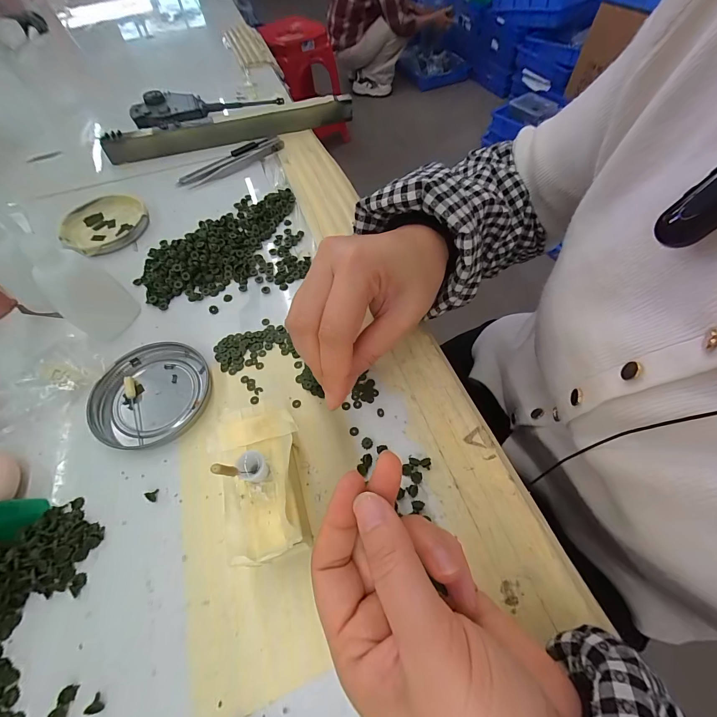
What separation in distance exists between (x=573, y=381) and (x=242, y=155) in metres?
0.407

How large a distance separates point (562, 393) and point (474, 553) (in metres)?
0.117

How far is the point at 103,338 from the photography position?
0.866ft

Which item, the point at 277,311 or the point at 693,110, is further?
the point at 277,311

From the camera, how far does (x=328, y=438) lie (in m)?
0.219

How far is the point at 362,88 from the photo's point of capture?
2.260m

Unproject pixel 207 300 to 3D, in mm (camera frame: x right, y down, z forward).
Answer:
(-128, -49, 284)

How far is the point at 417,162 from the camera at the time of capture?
2.153 meters

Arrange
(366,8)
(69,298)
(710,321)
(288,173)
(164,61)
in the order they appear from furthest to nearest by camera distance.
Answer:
(366,8), (164,61), (288,173), (69,298), (710,321)

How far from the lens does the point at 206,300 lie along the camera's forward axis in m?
0.284

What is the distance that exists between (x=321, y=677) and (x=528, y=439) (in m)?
0.252

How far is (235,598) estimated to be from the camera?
0.575 feet

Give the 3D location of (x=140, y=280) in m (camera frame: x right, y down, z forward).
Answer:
(-0.194, -0.069, 0.297)

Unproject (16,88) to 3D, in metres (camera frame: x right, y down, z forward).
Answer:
(-0.701, -0.553, 0.683)

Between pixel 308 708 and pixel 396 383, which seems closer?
pixel 308 708

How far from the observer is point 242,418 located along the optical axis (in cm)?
19.3

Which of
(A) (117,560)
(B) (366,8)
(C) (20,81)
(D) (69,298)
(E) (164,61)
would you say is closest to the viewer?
(A) (117,560)

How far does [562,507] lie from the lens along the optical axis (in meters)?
0.291

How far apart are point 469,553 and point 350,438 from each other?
0.093 meters

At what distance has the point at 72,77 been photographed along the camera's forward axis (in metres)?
0.756

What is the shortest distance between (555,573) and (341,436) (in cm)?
13.8

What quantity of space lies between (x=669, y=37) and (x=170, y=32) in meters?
0.983

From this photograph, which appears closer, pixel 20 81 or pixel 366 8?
pixel 20 81
